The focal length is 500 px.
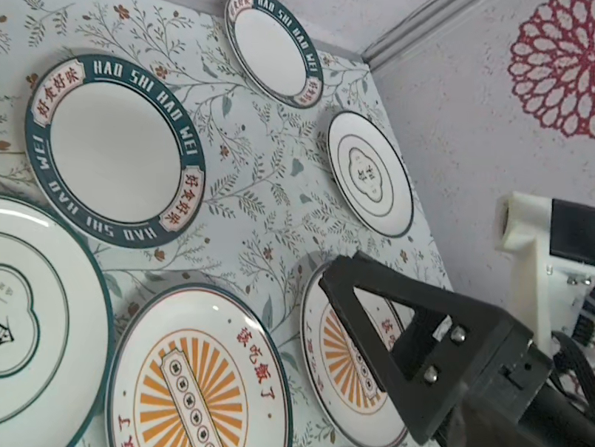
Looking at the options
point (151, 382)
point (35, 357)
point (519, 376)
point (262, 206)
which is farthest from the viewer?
point (262, 206)

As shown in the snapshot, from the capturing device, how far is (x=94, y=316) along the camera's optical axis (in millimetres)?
366

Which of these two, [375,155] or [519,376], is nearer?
[519,376]

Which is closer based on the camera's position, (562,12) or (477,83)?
(562,12)

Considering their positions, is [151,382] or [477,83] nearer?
[151,382]

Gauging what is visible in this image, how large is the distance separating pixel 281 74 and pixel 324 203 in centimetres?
17.6

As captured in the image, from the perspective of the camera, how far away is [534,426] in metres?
0.28

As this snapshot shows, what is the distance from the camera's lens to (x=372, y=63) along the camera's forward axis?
92.2cm

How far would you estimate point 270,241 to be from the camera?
0.55 m

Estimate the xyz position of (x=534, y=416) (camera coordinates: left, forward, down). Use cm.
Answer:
(-11.0, 27.6, 8.3)

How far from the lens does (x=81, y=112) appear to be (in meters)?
0.42

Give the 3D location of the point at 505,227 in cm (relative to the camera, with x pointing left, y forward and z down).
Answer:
(-11.8, 31.5, -0.1)

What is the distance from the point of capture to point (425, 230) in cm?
81.0

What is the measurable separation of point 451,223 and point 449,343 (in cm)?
65.4

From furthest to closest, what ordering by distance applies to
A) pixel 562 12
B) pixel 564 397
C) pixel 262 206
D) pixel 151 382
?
pixel 562 12 > pixel 262 206 > pixel 151 382 > pixel 564 397

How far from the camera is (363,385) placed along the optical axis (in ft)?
1.91

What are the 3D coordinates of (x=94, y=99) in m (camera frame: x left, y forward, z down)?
(0.191, 0.431, -0.108)

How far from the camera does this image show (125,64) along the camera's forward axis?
45.4 cm

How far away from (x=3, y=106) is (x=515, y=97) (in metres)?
0.72

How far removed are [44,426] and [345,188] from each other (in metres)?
0.45

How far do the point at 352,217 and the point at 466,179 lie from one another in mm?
273

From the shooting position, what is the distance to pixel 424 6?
854mm

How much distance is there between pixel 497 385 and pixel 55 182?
1.054 feet
